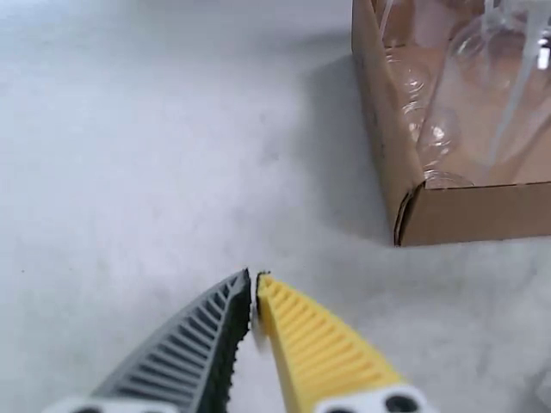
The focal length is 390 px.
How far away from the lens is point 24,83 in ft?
1.037

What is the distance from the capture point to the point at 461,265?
0.190 meters

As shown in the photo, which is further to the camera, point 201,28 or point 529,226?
point 201,28

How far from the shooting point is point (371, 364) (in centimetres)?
9.2

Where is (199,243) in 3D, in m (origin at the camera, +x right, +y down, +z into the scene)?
(-0.043, 0.020, 0.216)

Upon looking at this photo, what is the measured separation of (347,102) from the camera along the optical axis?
0.259m

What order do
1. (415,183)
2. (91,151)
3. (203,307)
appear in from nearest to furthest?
(203,307) → (415,183) → (91,151)

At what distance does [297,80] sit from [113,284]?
0.594 ft

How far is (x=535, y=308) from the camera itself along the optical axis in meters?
0.175

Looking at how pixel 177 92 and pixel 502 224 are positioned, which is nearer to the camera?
pixel 502 224

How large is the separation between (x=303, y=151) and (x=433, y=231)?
9.1cm

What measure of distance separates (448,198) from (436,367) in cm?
7.3

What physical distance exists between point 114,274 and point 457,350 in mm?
174

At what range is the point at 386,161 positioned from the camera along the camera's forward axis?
206 mm

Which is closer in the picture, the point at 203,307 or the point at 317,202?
the point at 203,307

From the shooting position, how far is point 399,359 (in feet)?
0.570

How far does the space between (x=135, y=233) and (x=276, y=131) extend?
0.356 feet

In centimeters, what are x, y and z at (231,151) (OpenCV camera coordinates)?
(-3.0, -3.6, 25.0)

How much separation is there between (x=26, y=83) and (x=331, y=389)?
1.133 feet

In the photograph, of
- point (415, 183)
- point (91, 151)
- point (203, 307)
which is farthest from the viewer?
point (91, 151)

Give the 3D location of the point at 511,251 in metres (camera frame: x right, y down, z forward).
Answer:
(0.115, 0.022, 0.191)

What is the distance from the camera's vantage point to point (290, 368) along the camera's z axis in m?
0.092

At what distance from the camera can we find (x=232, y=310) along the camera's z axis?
0.114 metres
